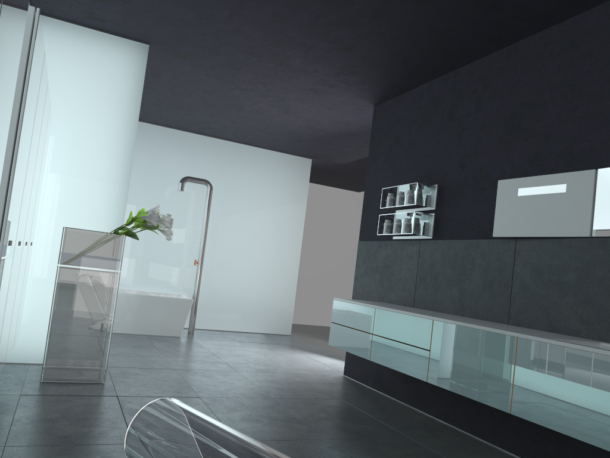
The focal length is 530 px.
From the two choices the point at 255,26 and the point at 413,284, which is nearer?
the point at 255,26

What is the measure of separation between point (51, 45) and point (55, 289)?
2.74 m

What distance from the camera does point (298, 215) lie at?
36.7 feet

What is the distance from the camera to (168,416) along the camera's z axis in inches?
61.0

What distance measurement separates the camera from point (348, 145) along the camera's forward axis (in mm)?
9872

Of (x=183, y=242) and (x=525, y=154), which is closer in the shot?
(x=525, y=154)

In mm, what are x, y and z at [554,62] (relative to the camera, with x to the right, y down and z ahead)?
(2206, -1575, 4673)

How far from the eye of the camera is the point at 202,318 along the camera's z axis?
33.9ft

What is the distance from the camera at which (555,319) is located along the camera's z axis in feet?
14.0

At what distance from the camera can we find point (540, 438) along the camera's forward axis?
169 inches

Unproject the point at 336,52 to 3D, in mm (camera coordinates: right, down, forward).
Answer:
(353, -2079, 5855)

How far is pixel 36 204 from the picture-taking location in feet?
15.8

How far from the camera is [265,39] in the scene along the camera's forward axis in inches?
225

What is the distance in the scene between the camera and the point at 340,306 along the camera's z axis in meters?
6.06

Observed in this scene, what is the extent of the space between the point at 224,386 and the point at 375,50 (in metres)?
3.98

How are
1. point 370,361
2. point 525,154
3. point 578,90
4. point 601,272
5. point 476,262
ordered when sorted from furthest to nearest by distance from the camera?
point 370,361, point 476,262, point 525,154, point 578,90, point 601,272

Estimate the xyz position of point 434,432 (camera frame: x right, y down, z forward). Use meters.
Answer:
(1.21, 1.79, 4.94)

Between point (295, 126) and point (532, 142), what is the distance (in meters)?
4.91

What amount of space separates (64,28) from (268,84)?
8.27 feet

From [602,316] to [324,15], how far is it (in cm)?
357

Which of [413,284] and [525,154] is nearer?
[525,154]

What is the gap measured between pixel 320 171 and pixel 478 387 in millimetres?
9135

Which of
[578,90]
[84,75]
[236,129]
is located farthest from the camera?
[236,129]
